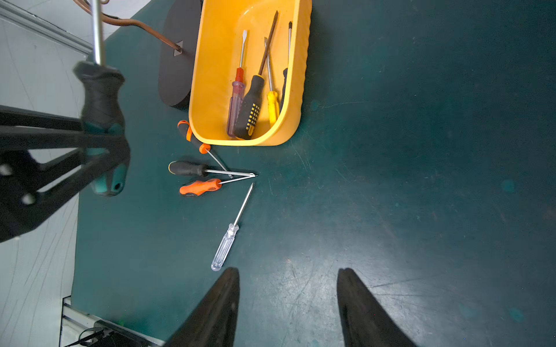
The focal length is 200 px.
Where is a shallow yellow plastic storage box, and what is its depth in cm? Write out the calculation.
Location: (226, 17)
Edges: (194, 65), (304, 76)
Apparent span = √((304 − 194)² + (76 − 65)²) = 111 px
Physical span ≈ 16.6 cm
Depth = focal length × physical span / apparent span = 200 × 16.6 / 111 = 29.9 cm
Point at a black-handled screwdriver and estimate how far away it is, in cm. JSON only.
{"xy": [248, 116], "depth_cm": 29.4}
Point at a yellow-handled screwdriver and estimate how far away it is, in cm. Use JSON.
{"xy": [273, 95], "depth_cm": 28.8}
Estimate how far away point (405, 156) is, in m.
0.220
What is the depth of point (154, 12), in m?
0.497
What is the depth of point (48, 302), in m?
0.518
